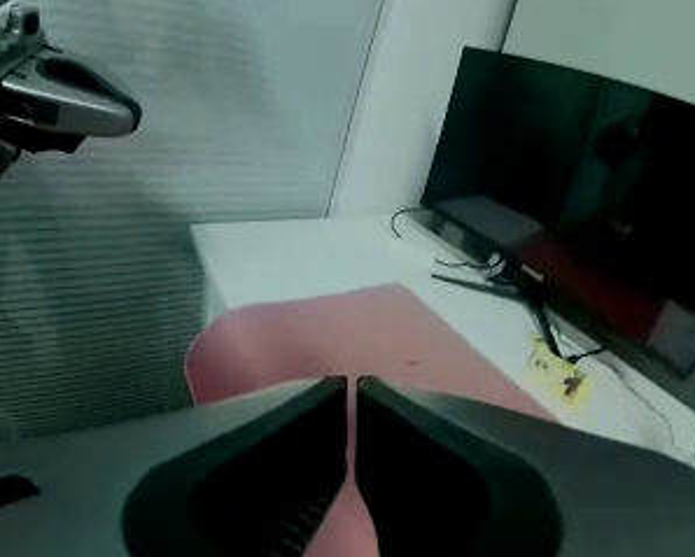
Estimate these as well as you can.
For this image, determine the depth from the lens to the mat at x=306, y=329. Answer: The distance between the camera and the mat at x=306, y=329 comes out to 50.9 cm.
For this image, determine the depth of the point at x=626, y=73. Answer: The distance between the camera and the point at x=626, y=73 comes out to 60.0 cm.
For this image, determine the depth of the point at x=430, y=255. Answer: The distance between the camera and the point at x=430, y=255 comes out to 82.8 cm.
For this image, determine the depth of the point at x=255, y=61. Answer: The distance between the camera and the point at x=255, y=61 comes out to 57.1 cm.
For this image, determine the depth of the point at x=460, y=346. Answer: The distance between the camera and the point at x=460, y=346 comes out to 55.9 cm.
